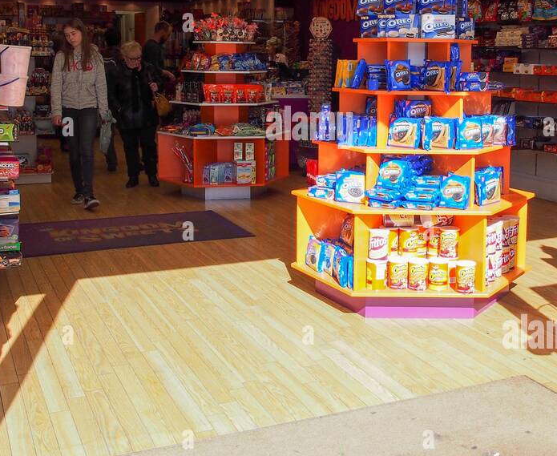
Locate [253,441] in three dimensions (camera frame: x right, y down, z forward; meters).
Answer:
(-0.10, 0.84, 3.24)

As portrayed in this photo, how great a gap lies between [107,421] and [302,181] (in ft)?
21.5

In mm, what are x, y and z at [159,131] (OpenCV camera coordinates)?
(-1333, -1088, 9008)

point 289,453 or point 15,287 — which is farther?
point 15,287

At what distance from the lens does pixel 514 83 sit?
363 inches

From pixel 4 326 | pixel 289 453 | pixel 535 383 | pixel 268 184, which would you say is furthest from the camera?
pixel 268 184

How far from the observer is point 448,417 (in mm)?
3448

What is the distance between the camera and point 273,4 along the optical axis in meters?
15.5

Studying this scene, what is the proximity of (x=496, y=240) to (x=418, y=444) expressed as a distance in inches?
76.2

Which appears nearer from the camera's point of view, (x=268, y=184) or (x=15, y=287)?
(x=15, y=287)

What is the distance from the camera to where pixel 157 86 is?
958 cm

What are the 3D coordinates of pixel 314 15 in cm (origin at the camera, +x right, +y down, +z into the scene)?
(65, -383, 1427)

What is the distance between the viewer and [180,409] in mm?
3593

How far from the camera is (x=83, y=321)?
477 centimetres

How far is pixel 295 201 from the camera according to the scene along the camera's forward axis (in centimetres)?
870

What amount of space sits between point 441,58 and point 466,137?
2.02 feet

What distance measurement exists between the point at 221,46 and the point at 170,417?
581 centimetres

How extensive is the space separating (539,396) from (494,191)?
5.17ft

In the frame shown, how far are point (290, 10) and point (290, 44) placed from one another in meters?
0.74

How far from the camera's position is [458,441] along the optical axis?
322 cm

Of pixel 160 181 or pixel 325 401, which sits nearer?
pixel 325 401

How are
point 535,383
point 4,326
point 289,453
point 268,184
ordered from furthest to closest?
point 268,184 > point 4,326 > point 535,383 > point 289,453

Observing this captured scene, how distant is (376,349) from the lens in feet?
14.0
